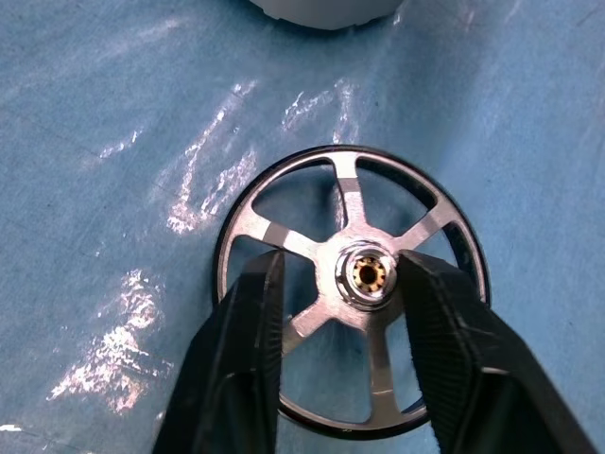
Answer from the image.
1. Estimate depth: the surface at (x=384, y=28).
15.4 centimeters.
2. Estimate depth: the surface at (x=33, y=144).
10.9 centimeters.
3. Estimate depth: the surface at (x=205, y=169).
12.3 centimeters.
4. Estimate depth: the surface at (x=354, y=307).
9.5 centimeters.
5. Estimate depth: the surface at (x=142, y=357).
11.0 centimeters.
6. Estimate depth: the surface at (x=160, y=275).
11.4 centimeters.
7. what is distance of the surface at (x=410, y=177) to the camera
11.2 centimeters.
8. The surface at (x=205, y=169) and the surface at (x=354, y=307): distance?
6.6 centimeters.
